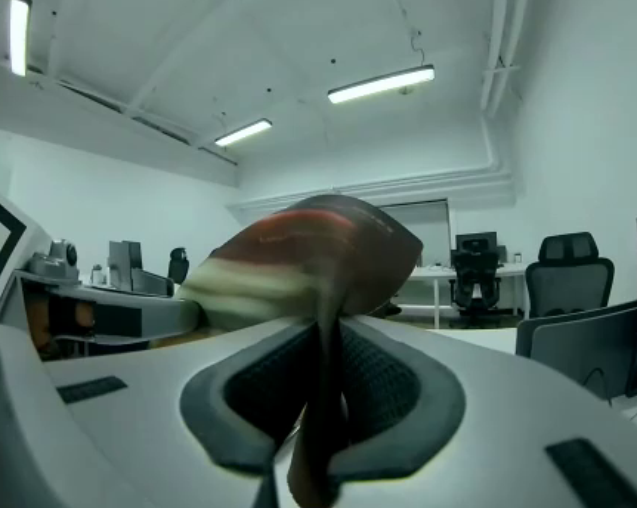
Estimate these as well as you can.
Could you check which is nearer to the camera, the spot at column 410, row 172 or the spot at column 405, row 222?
spot at column 410, row 172
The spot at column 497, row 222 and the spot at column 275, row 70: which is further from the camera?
spot at column 497, row 222
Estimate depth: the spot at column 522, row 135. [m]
1.87
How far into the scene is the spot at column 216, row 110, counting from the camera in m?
3.11
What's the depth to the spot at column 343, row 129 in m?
3.54
